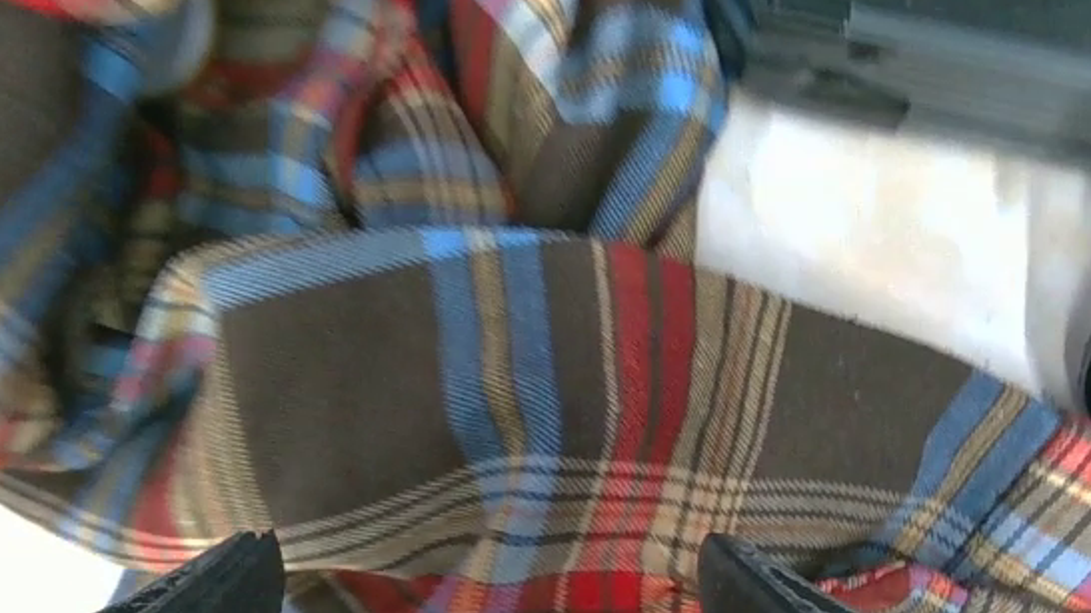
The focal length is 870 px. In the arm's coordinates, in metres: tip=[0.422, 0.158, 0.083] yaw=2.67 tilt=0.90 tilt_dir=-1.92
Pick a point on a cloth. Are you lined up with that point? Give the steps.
Cloth: at (300, 300)
Spot straight below the gripper: (484, 548)
Offset right in the picture ~ -0.034 m
Offset up in the picture ~ 0.043 m
Picture right, in the arm's axes = (cos(yaw), sin(yaw)) = (cos(2.67), sin(2.67)) = (-0.891, 0.454)
Picture up, in the arm's axes = (-sin(yaw), cos(yaw)) = (-0.454, -0.891)
Move = offset right * picture right + offset up * picture up = -0.034 * (-0.891, 0.454) + 0.043 * (-0.454, -0.891) = (0.011, -0.054) m
New position = tip + move = (0.422, 0.158) + (0.011, -0.054) = (0.433, 0.104) m
Length of the move = sqrt(0.011**2 + (-0.054)**2) = 0.055 m
Lined up (within 0.02 m)? 0.055 >= 0.02, so no
